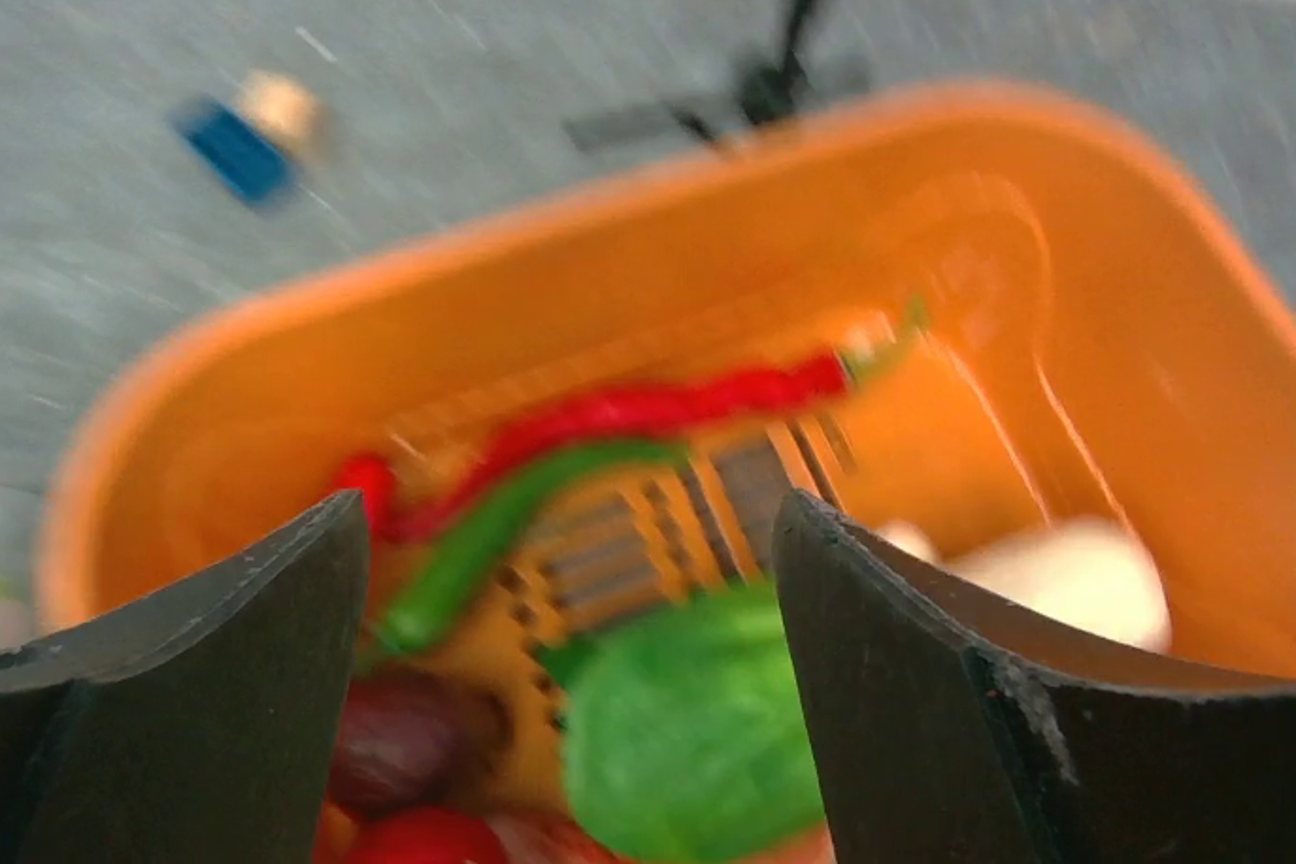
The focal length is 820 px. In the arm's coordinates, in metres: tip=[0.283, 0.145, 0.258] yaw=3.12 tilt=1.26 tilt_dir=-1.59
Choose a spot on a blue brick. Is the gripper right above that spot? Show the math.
Blue brick: at (251, 166)
Where the gripper would land: (584, 639)
Error right in the picture ≈ -0.189 m
Error up in the picture ≈ 0.257 m
Picture right, in the arm's axes = (cos(yaw), sin(yaw)) = (cos(3.12), sin(3.12)) = (-1.000, 0.022)
Picture up, in the arm's axes = (-sin(yaw), cos(yaw)) = (-0.022, -1.000)
Move = error right * picture right + error up * picture up = -0.189 * (-1.000, 0.022) + 0.257 * (-0.022, -1.000) = (0.183, -0.261) m
New position = tip + move = (0.283, 0.145) + (0.183, -0.261) = (0.466, -0.116) m
Length of the move = sqrt(0.183^2 + (-0.261)^2) = 0.319 m
Lined up (within 0.02 m)? 0.319 >= 0.02, so no
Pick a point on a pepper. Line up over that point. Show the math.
Pepper: at (425, 608)
Where the gripper would land: (584, 639)
Error right in the picture ≈ -0.066 m
Error up in the picture ≈ 0.009 m
Picture right, in the arm's axes = (cos(yaw), sin(yaw)) = (cos(3.12), sin(3.12)) = (-1.000, 0.022)
Picture up, in the arm's axes = (-sin(yaw), cos(yaw)) = (-0.022, -1.000)
Move = error right * picture right + error up * picture up = -0.066 * (-1.000, 0.022) + 0.009 * (-0.022, -1.000) = (0.066, -0.010) m
New position = tip + move = (0.283, 0.145) + (0.066, -0.010) = (0.349, 0.135) m
Length of the move = sqrt(0.066^2 + (-0.010)^2) = 0.067 m
Lined up already (within 0.02 m)? 0.067 >= 0.02, so no
